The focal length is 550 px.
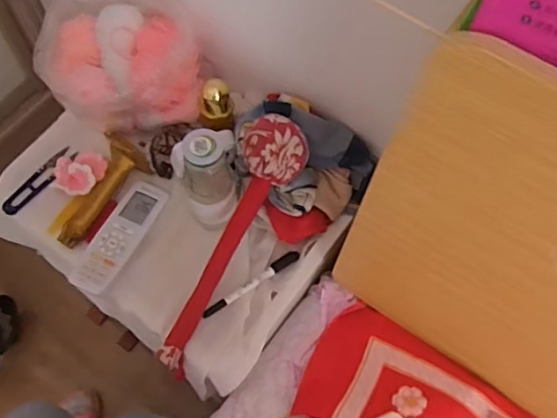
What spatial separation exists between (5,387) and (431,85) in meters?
1.070

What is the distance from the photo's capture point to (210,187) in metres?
0.623

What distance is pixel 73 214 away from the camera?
0.706 metres

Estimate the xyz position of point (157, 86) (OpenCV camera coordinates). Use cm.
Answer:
(-15.2, -15.4, 68.8)

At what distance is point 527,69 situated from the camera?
0.331m

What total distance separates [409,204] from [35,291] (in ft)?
3.581

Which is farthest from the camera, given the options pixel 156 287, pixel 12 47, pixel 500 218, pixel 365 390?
pixel 12 47

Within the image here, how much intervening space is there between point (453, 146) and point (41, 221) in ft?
1.828

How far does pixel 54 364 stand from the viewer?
1140 mm

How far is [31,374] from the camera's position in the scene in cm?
111.8

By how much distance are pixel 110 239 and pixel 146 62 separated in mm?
232

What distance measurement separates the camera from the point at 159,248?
2.289 feet

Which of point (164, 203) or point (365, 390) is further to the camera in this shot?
point (164, 203)

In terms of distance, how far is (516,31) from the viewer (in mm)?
335

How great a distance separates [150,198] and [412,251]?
1.186ft

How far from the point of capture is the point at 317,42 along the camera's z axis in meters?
0.700

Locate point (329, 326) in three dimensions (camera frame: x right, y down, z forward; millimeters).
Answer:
(63, 145, 671)

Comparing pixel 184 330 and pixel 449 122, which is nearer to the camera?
pixel 449 122

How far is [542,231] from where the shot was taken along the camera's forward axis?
412 mm

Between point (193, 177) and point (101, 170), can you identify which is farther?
point (101, 170)

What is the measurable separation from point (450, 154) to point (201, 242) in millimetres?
376

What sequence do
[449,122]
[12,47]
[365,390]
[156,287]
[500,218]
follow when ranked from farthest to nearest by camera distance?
[12,47], [156,287], [365,390], [500,218], [449,122]

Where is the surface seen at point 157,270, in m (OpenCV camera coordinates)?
(-0.152, 0.078, 0.690)
